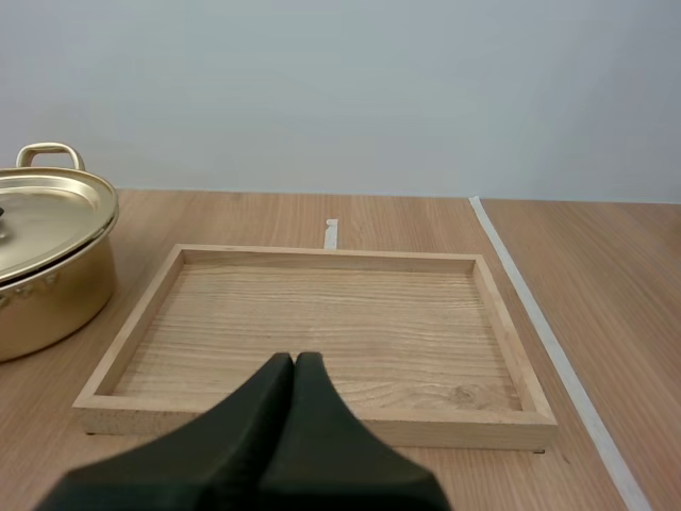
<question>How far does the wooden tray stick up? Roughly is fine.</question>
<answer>2 centimeters</answer>
